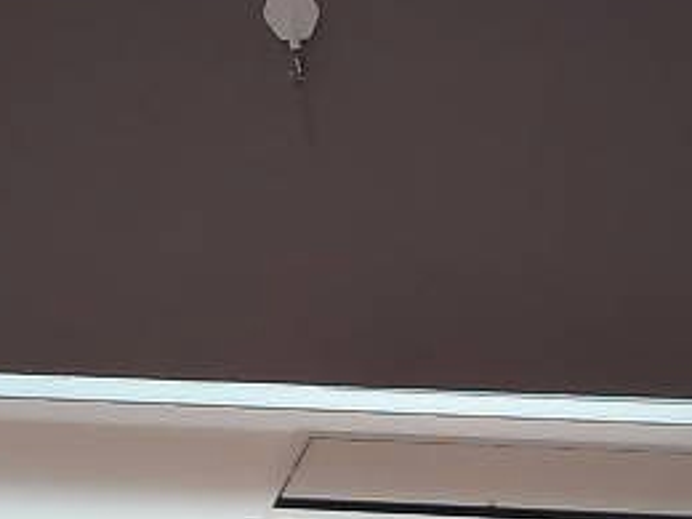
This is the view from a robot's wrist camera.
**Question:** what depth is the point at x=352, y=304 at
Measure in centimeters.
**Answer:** 75.3

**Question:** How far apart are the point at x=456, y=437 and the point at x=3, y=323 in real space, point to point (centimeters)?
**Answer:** 29.7

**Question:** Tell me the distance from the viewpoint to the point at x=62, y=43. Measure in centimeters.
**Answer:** 73.8

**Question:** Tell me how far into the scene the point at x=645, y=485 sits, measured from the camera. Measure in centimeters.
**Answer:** 67.2

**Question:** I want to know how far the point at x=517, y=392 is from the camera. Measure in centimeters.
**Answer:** 75.2

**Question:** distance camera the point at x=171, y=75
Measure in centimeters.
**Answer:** 73.1

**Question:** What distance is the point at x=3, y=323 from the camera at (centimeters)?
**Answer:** 80.3

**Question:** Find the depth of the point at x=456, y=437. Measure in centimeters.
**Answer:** 74.6

